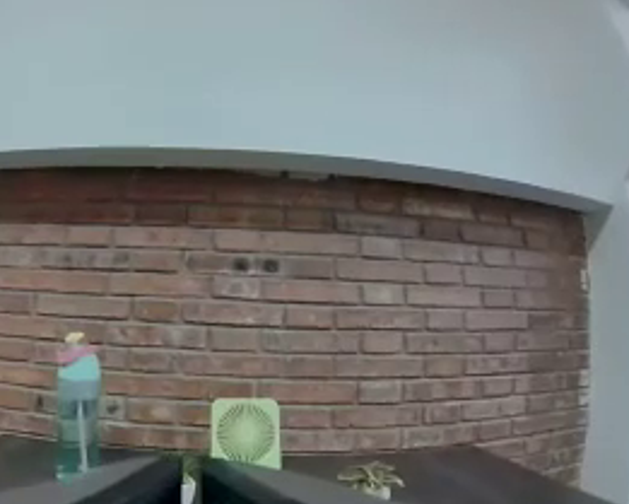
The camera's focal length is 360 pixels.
The estimated depth of the spot at (x=218, y=131) from the camera is 761 mm.
Seen from the camera, the spot at (x=307, y=145) lies at a depth of 811 mm.
Measured in 3D, the distance from the spot at (x=61, y=6) to the spot at (x=362, y=191) is 950 mm.
The spot at (x=261, y=295) has a depth from the camera of 848 mm.
As for the spot at (x=408, y=18) and the spot at (x=80, y=109), the farther away is the spot at (x=408, y=18).
The 3D distance between the spot at (x=218, y=131) and the spot at (x=307, y=145) comes to 197 mm.
The distance between the lens and the spot at (x=362, y=191) is 975 mm.
